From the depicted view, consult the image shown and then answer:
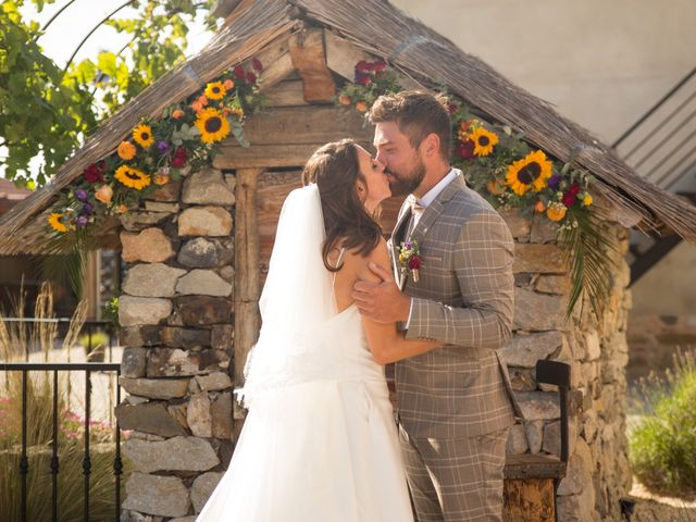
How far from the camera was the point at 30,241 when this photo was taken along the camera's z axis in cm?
538

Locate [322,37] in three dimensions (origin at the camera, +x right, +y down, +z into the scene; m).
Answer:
(-0.14, -1.19, 4.94)

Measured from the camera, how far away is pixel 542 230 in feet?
16.8

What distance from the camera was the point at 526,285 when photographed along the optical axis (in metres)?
5.14

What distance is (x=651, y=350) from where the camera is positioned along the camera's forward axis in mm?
11586

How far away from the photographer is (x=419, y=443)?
3330 mm

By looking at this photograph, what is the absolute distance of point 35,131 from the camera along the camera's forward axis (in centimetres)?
634

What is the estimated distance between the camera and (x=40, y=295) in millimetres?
6664

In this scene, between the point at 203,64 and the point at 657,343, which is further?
the point at 657,343

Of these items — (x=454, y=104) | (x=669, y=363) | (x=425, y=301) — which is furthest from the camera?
(x=669, y=363)

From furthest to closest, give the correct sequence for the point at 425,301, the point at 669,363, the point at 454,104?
the point at 669,363, the point at 454,104, the point at 425,301

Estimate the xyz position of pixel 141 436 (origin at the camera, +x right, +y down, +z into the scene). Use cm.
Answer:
(-117, 100, 527)

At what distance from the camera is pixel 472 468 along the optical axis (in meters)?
3.20

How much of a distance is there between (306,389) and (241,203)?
2253 millimetres

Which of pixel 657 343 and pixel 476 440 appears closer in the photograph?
pixel 476 440

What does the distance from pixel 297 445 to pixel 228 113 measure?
7.78ft

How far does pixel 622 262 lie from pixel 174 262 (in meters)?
3.54

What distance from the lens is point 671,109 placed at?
11414 millimetres

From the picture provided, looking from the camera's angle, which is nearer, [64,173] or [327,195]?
[327,195]

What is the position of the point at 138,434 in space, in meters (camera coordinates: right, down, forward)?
(-1.19, 0.99, 5.28)

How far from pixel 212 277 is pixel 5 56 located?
93.8 inches

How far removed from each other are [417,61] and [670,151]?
7.41 m

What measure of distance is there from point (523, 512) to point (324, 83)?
2553mm
